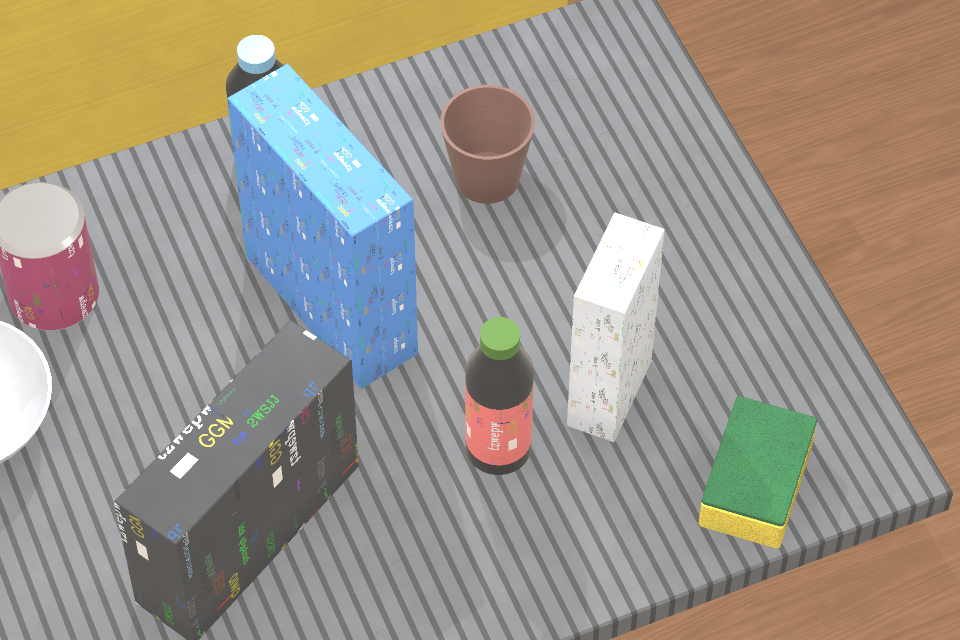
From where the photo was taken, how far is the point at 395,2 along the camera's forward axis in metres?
2.605

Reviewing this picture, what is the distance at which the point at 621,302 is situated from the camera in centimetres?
201.7

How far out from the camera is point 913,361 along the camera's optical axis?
9.973 feet

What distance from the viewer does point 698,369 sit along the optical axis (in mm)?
2202

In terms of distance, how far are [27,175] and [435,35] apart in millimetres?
418

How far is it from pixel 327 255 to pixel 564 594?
316 mm

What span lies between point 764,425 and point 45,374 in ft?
1.850

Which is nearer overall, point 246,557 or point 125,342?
point 246,557

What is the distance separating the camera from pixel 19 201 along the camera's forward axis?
7.081ft

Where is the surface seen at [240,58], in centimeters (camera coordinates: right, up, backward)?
(-19.2, 21.0, -219.5)

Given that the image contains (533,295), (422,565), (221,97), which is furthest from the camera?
(221,97)

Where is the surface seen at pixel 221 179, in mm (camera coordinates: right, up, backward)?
(-218, 119, -2308)

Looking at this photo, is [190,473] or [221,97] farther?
[221,97]

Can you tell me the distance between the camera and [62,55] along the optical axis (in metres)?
2.473

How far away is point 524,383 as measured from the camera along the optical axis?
2.056 meters

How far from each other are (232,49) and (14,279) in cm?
47.3

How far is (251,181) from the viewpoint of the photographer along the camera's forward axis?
2.147 m
